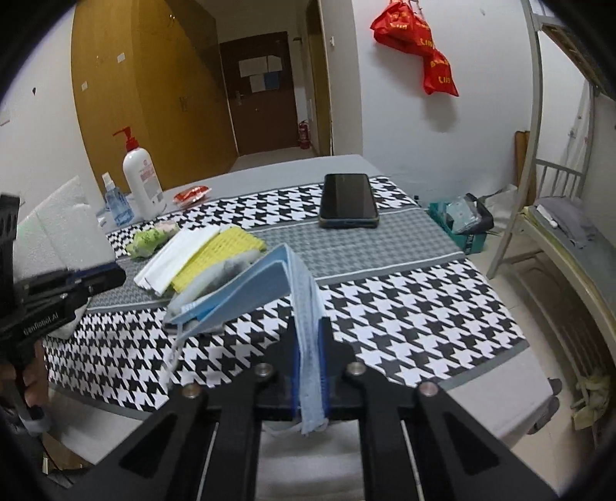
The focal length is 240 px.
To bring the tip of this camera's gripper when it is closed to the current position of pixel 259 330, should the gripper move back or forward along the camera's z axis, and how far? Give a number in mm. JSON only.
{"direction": "forward", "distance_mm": 61}

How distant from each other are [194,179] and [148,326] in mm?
1990

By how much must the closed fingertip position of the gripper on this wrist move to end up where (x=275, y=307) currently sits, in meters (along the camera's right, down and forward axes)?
(-0.031, 0.004, 0.079)

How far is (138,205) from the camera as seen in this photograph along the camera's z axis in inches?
14.33

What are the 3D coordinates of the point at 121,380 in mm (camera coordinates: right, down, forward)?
(-176, 111, 148)

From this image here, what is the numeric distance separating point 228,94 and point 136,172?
3.617m

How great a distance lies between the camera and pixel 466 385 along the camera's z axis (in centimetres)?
12.8

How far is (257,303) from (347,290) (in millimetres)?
96

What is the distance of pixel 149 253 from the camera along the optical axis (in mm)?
290

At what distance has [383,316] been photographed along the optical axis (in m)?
0.188

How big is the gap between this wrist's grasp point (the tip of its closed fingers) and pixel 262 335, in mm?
73

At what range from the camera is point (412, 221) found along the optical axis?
0.291m

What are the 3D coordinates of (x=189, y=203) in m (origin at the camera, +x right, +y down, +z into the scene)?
(-0.229, -0.113, 0.405)

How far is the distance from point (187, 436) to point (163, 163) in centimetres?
171.6

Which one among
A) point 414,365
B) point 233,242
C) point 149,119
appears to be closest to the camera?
point 414,365

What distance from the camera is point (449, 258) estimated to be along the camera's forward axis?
0.756 feet

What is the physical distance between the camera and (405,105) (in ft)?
3.404

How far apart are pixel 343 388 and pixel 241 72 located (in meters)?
4.023

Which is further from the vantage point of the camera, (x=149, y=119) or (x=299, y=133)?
(x=299, y=133)

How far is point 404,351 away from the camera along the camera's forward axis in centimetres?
16.1

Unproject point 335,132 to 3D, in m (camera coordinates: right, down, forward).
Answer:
(0.228, -1.077, 1.747)

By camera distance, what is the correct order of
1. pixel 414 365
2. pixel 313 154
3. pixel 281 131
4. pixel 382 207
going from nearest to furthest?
pixel 414 365
pixel 382 207
pixel 313 154
pixel 281 131

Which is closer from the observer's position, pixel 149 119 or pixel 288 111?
pixel 149 119

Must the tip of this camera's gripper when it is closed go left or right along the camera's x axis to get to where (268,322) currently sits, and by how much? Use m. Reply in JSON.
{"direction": "left", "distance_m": 0.035}

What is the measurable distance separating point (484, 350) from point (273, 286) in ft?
0.579

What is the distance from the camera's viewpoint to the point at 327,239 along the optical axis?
27.6 centimetres

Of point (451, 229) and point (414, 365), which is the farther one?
point (451, 229)
